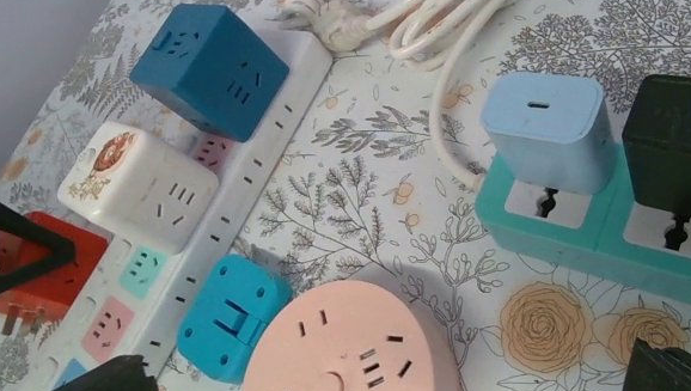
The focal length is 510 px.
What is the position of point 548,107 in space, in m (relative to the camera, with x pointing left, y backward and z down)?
(-0.073, -0.178, -0.032)

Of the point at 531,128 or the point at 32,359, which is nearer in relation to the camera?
the point at 531,128

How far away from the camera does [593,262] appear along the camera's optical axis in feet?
0.648

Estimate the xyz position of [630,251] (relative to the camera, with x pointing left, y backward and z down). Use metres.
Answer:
(-0.105, -0.180, 0.021)

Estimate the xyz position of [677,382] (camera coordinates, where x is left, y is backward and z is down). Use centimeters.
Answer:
(-5.4, -7.8, 3.0)

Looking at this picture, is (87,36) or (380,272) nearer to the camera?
(380,272)

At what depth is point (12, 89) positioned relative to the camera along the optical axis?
640mm

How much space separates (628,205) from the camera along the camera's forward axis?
18.7 centimetres

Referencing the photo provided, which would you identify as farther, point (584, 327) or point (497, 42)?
point (497, 42)

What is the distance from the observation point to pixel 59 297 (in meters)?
0.375

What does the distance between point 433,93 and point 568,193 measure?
0.108m

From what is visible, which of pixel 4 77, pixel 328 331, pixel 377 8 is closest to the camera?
pixel 328 331

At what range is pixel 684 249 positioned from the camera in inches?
6.70

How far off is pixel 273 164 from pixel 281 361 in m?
0.144

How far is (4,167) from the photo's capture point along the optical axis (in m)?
0.597

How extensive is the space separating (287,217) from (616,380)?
20.5 cm

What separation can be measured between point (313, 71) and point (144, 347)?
20.4cm

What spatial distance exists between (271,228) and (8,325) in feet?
0.796

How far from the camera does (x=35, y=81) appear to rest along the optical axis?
657 millimetres

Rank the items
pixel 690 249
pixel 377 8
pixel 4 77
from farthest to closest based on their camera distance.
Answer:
pixel 4 77 > pixel 377 8 > pixel 690 249

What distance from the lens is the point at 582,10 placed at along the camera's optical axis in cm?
27.5

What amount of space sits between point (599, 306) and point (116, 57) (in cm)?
54.2

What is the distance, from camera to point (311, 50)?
1.148 feet
